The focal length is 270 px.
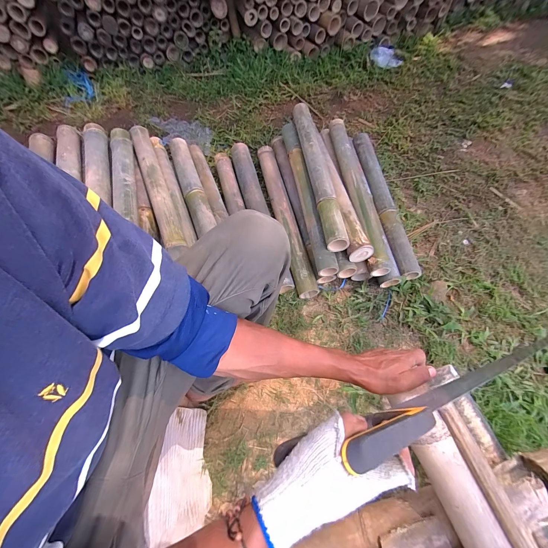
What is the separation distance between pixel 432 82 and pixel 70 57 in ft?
5.901

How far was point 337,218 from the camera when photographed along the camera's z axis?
733 millimetres

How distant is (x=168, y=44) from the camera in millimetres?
1412

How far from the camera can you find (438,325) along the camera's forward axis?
742 mm

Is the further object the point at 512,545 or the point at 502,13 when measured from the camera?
the point at 502,13

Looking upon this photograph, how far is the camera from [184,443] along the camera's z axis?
59.2 cm

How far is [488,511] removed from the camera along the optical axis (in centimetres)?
36.7

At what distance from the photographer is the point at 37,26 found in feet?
3.999

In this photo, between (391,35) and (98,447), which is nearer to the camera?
(98,447)

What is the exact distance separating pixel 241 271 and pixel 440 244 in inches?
30.93

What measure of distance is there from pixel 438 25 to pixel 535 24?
2.013ft

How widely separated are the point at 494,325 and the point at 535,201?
1.873 feet

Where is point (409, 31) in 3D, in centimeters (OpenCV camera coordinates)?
(80.6, -144.1, 159.8)

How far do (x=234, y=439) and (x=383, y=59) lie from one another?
1802 millimetres

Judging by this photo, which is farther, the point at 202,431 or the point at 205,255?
the point at 202,431

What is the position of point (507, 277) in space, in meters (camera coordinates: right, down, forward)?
(0.701, 0.012, 0.808)

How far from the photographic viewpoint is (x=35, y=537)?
194 mm

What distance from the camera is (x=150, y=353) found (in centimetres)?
30.1

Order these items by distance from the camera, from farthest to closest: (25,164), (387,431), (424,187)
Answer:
1. (424,187)
2. (387,431)
3. (25,164)

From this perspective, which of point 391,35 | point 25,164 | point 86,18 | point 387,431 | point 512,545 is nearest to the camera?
point 25,164

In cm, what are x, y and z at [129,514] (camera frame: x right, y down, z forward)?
(-17.3, 28.7, 32.2)

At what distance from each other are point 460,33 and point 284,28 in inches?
42.91

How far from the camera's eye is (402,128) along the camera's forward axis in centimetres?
115.3
